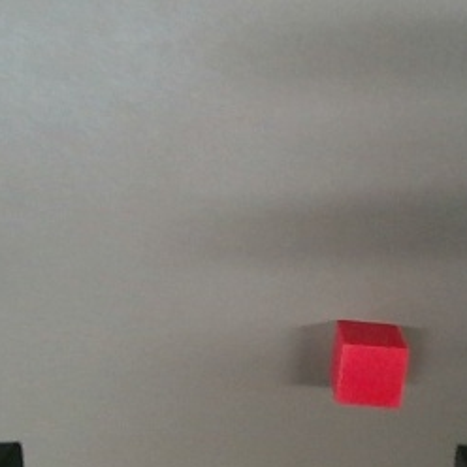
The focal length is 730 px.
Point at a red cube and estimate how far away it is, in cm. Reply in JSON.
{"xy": [370, 362], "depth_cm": 38.2}
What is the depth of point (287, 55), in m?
0.38
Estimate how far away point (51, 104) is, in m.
0.38
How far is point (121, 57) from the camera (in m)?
0.38
